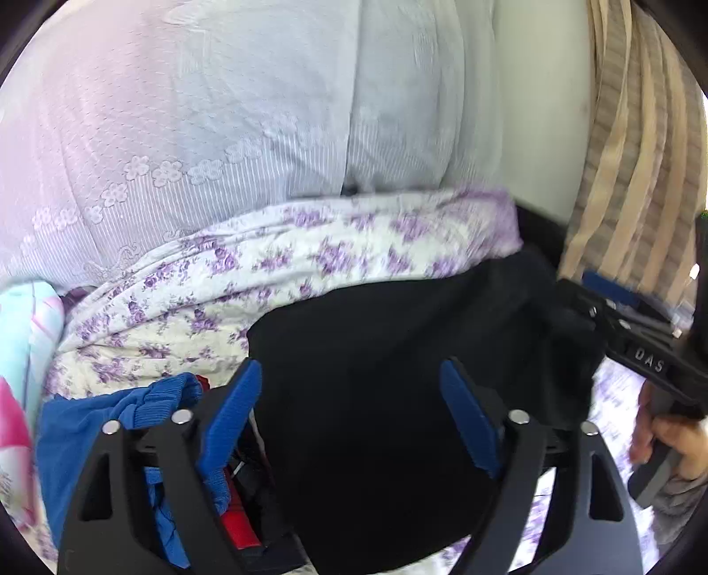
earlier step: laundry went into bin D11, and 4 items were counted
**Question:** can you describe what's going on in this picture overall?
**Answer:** a pile of fabrics is seen through a round wide-angle view, with a large black cloth lying on white material with purple flowers. a bright blue cloth sits at the left, and pale lacy fabric and a striped brown curtain-like cloth are behind. two dark gripper jaws with blue pads reach in from the bottom, and a hand holds another black device at the right.

**Question:** how far the spot at pixel (348, 174) from the point seen at (275, 270)
Give it in metres.
**Answer:** 0.210 metres

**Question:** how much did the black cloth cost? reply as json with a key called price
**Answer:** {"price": "can't tell from the photo"}

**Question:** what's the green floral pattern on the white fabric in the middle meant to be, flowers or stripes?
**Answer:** flowers, but they're purple, not green

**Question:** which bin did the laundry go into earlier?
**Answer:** it went into bin D11.

